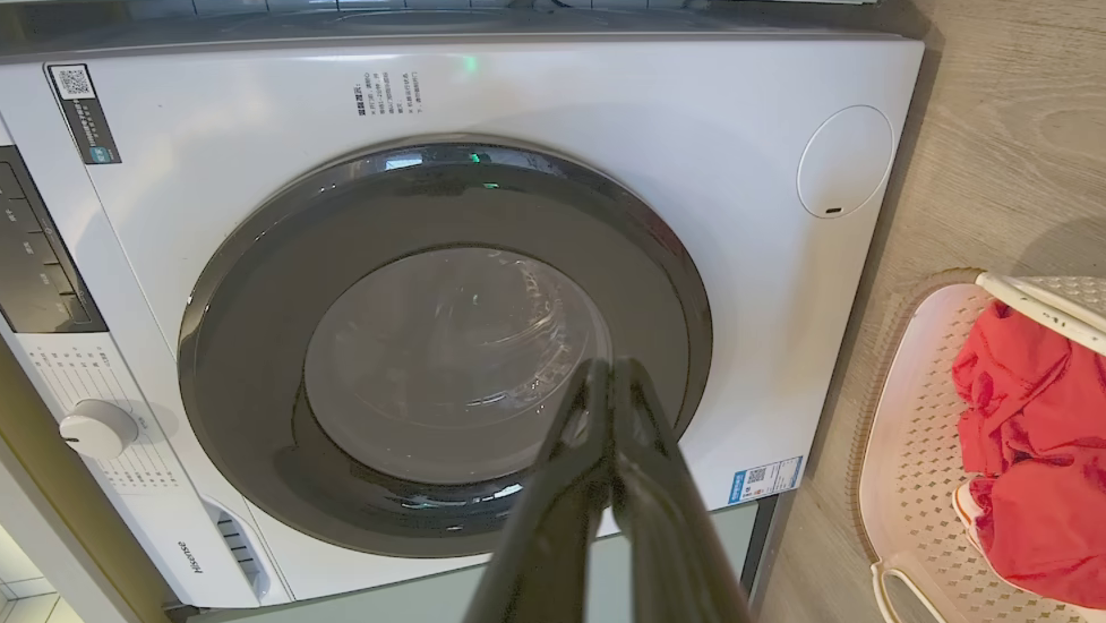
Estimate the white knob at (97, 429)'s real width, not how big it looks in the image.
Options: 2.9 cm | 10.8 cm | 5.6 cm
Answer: 5.6 cm
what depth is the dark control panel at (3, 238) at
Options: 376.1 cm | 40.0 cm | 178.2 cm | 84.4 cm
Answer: 40.0 cm
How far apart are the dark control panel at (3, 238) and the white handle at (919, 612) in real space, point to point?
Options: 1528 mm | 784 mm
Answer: 784 mm
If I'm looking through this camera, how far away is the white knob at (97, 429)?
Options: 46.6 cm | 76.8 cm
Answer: 46.6 cm
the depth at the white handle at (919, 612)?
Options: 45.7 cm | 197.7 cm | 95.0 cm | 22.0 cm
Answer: 45.7 cm
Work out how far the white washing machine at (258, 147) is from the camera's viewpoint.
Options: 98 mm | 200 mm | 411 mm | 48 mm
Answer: 411 mm
